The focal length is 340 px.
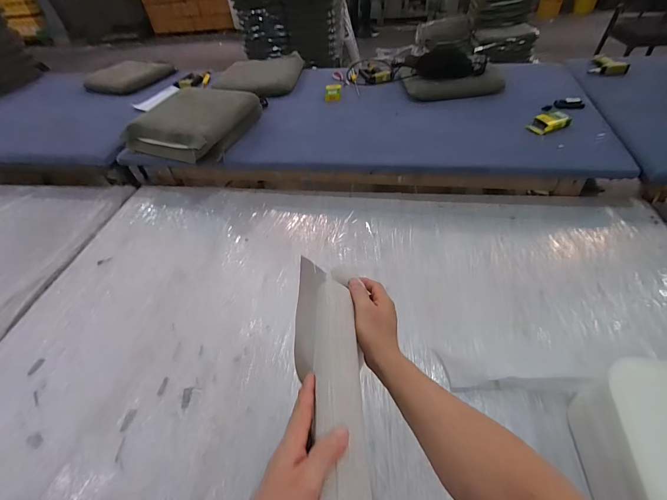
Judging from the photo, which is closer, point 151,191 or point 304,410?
point 304,410

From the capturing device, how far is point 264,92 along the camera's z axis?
1694mm

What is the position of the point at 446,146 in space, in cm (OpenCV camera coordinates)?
(52.2, -47.6, 157.9)

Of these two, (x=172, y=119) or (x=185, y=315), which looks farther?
(x=172, y=119)

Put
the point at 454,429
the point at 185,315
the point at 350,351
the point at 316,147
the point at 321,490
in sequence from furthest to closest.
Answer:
the point at 316,147, the point at 185,315, the point at 350,351, the point at 454,429, the point at 321,490

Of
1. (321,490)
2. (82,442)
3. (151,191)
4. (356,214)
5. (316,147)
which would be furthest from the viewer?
(316,147)

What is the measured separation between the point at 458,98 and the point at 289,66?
930 millimetres

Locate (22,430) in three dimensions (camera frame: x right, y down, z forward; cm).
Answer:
(-76.4, 44.3, 84.2)

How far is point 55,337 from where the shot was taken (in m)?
1.030

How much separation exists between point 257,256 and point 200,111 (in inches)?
26.66

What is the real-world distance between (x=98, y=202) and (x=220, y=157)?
600 millimetres

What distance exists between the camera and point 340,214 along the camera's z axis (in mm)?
1298

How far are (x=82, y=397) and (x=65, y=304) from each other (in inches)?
14.14

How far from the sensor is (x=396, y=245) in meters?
1.159

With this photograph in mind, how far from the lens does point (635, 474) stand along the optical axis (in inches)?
21.84

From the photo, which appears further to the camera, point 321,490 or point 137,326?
point 137,326

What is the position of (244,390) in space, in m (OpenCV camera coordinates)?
(-0.224, 0.355, 0.867)

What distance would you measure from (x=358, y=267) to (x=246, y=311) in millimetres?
374

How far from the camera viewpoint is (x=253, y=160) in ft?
4.928

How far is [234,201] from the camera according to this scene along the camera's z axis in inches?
55.50

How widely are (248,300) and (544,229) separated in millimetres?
1008

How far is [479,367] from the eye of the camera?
0.834 m

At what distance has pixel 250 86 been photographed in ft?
5.928
